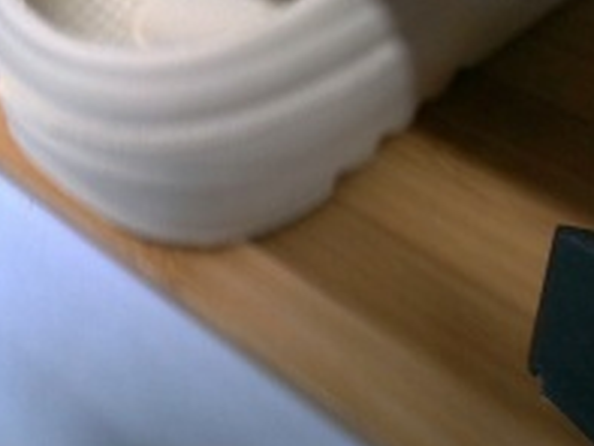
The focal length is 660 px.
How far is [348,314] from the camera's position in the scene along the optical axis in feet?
0.477

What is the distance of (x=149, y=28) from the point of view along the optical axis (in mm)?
176

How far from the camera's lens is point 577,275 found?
0.298 feet

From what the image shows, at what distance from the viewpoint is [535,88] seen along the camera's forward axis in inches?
7.44

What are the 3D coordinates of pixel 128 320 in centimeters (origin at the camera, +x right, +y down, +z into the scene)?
(-3.8, 2.2, 14.6)

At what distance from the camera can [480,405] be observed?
0.141m

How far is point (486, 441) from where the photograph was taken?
137mm

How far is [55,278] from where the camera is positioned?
0.491 feet

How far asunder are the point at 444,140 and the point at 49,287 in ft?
0.347

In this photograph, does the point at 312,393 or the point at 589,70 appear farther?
the point at 589,70

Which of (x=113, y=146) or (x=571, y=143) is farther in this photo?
(x=571, y=143)

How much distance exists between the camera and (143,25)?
0.176m

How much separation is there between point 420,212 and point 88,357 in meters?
0.084

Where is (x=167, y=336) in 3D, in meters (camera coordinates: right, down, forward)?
(-0.029, 0.025, 0.145)

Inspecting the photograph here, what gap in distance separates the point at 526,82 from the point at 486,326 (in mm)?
74

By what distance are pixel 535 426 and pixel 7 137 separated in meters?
0.137

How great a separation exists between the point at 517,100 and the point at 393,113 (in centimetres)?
4.3

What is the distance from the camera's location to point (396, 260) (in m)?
0.157

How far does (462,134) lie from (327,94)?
2.05 inches

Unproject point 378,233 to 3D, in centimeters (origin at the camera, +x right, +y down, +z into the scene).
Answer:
(1.8, 0.2, 16.0)

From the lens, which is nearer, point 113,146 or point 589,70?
point 113,146
